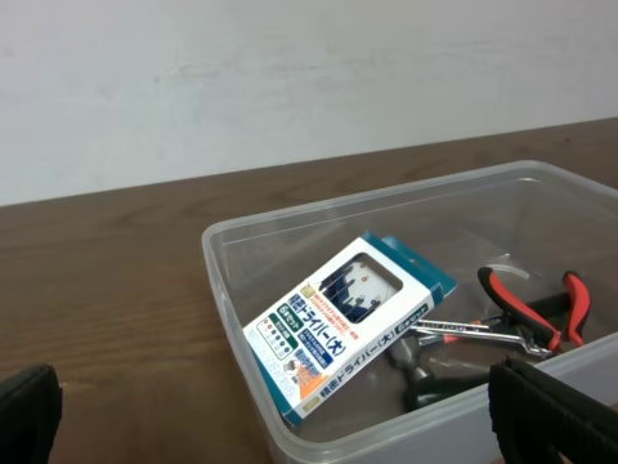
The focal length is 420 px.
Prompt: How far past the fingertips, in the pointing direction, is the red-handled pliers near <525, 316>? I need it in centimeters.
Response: 18.2 cm

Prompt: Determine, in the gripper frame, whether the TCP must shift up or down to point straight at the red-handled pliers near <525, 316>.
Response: Down

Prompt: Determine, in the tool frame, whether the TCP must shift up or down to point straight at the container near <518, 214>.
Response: Down

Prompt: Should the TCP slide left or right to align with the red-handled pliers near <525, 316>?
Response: Right

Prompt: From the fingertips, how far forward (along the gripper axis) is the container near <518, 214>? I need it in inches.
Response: 11.4 in

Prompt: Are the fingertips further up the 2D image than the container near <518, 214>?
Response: No

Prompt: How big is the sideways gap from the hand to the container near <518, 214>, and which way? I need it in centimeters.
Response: 21.7 cm to the right

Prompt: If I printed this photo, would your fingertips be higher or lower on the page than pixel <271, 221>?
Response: Lower

